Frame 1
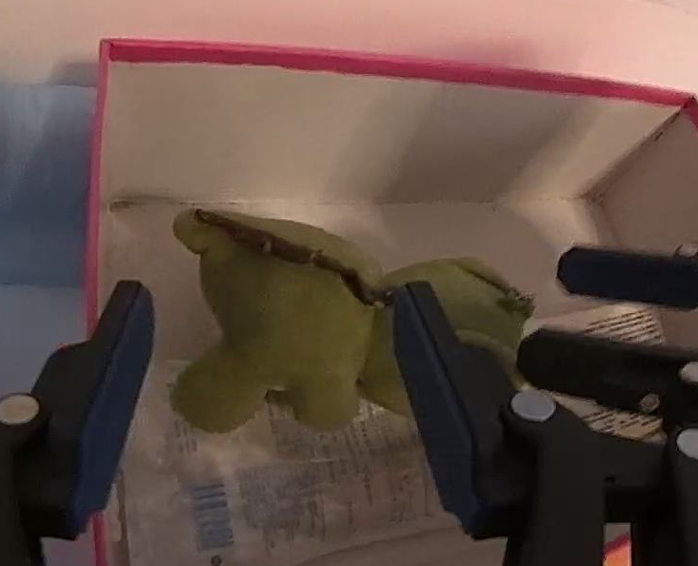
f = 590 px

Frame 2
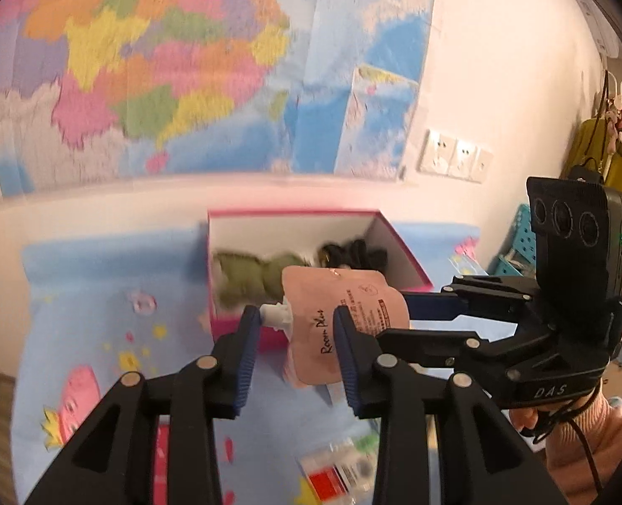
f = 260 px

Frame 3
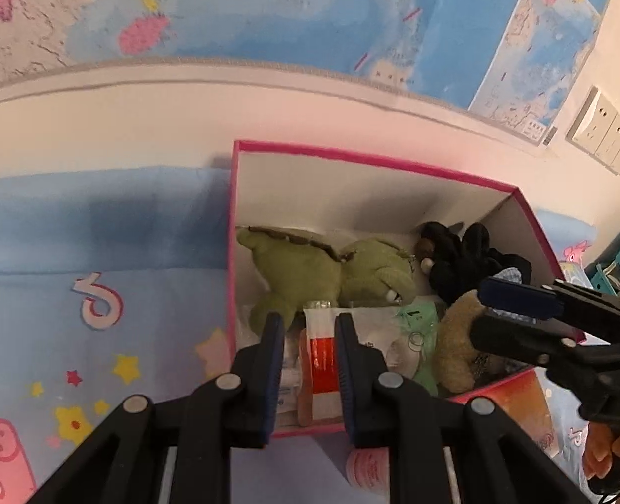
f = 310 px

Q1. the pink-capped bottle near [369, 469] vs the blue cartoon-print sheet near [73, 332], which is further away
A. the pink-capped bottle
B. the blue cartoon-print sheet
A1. B

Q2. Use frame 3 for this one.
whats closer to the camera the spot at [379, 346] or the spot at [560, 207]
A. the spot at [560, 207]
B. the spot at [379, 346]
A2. B

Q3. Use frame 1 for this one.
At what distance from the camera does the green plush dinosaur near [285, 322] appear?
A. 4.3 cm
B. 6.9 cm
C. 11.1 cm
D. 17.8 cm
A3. D

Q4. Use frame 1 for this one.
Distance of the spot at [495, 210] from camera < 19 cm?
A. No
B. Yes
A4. A

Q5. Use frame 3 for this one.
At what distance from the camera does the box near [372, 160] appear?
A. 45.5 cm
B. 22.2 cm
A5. B

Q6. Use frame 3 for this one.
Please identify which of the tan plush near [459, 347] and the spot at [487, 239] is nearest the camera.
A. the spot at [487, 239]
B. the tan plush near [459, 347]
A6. B

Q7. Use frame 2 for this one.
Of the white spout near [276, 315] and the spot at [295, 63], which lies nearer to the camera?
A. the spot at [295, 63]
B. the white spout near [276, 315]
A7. B

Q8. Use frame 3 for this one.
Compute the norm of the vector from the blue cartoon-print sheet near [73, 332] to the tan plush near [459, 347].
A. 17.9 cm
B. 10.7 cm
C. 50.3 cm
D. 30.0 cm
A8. D

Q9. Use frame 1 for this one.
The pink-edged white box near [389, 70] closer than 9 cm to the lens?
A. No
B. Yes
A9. A

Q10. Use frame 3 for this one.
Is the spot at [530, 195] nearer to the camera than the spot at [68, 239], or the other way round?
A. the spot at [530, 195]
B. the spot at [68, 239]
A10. B

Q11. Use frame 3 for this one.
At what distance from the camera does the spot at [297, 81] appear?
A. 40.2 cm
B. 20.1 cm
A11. B

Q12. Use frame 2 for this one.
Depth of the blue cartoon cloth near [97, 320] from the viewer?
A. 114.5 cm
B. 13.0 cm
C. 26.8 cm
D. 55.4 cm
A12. C

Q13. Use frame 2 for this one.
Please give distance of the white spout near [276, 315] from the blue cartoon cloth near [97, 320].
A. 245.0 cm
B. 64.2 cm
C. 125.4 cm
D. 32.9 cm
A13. D

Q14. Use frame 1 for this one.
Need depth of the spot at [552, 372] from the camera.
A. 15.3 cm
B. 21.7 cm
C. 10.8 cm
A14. A

